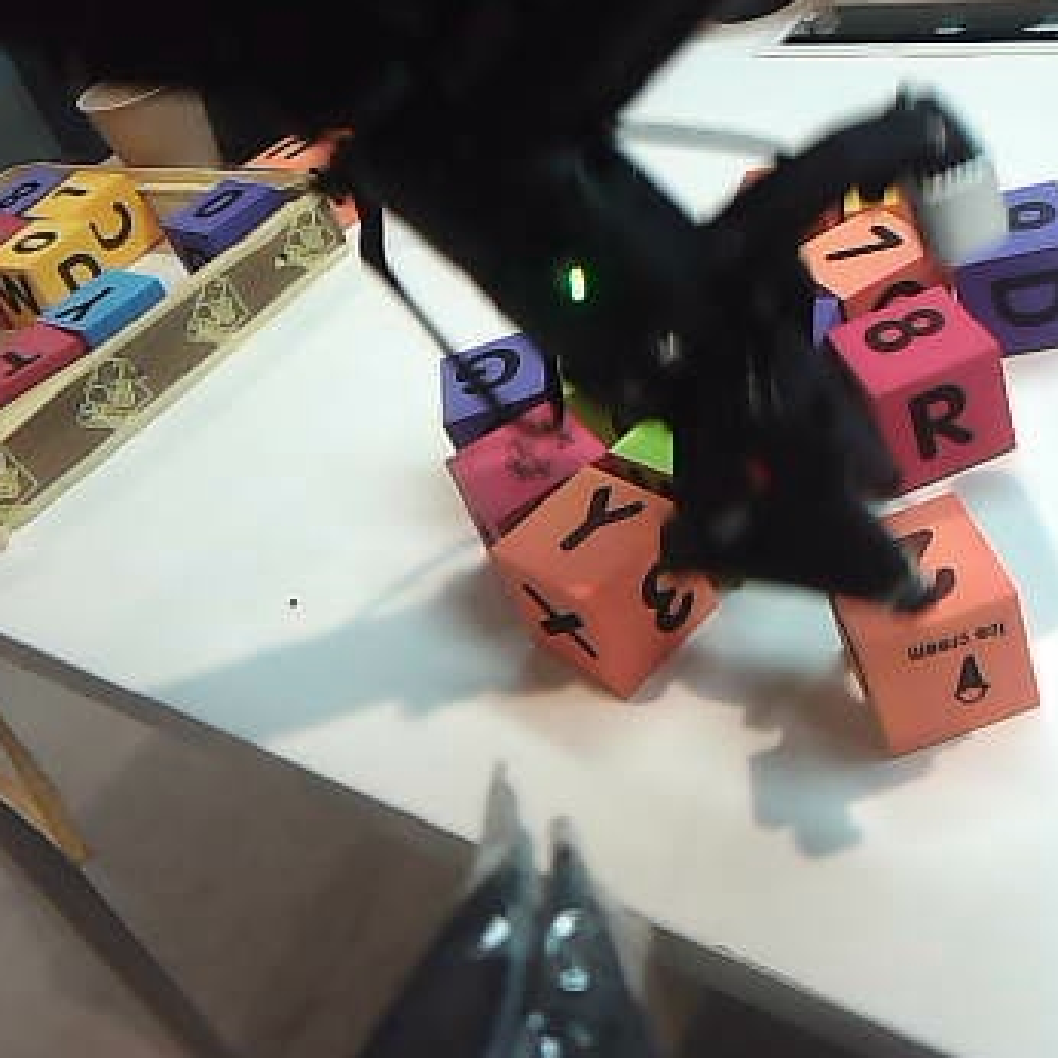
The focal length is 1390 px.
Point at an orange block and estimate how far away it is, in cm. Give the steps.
Pixel: (943, 668)
Edges: (847, 653), (1017, 591)
Apparent size = √((1017 - 847)² + (653 - 591)²) = 181 px
Actual size ≈ 5.3 cm
Depth = focal length × actual size / apparent size = 1390 × 5.3 / 181 = 40.7 cm
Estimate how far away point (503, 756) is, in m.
0.479
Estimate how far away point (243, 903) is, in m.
1.374
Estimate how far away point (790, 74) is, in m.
0.867
